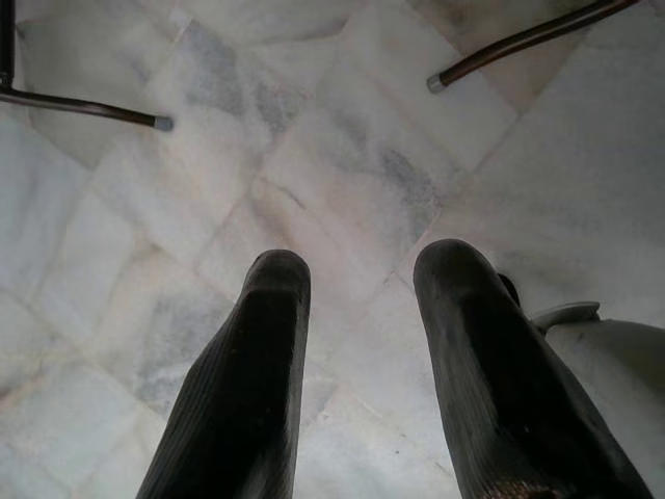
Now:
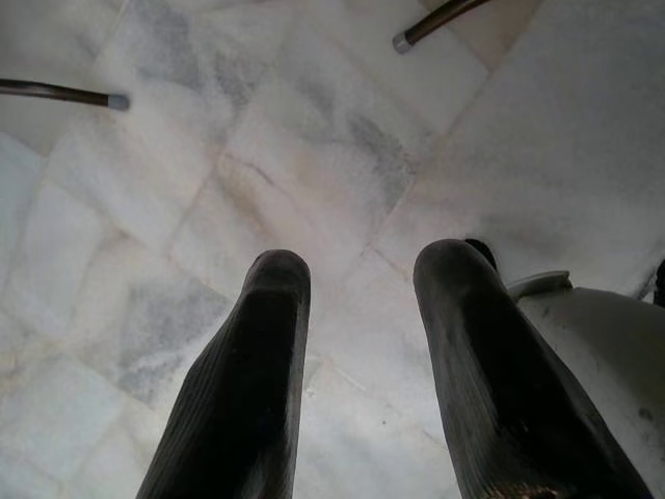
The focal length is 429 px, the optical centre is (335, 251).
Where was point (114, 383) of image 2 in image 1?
[132, 392]
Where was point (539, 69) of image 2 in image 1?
[567, 114]
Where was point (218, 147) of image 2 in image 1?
[254, 170]
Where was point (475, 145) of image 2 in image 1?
[502, 182]
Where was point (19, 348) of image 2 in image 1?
[44, 352]
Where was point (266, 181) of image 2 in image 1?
[297, 205]
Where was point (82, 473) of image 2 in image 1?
[91, 482]
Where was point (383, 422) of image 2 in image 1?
[397, 452]
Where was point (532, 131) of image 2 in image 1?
[558, 172]
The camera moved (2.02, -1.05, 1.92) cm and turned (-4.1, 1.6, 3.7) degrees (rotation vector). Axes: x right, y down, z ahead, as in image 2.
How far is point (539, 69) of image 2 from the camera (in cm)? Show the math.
Match in image 1: (567, 114)
Lens distortion: small
Without the rotation = (567, 114) rotated by (4.1, -1.6, -3.7) degrees = (547, 67)
Shift in x = 547 - 539 = 8 px, too small to triangulate
Estimated depth ≈ 58.2 cm
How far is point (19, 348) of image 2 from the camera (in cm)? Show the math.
Match in image 1: (44, 352)
Lens distortion: small
Without the rotation = (44, 352) rotated by (4.1, -1.6, -3.7) degrees = (37, 341)
Shift in x = 37 - 19 = 18 px
Pixels from centre = 37 - 335 = -298 px
Depth = (focal length * move right - pixels from centre * move ahead) / shift = (429 * 2.02 - (-298) * 1.92) / 18 = (866.58 - (-572.16)) / 18 = 1438.74 / 18 = 79.9 cm
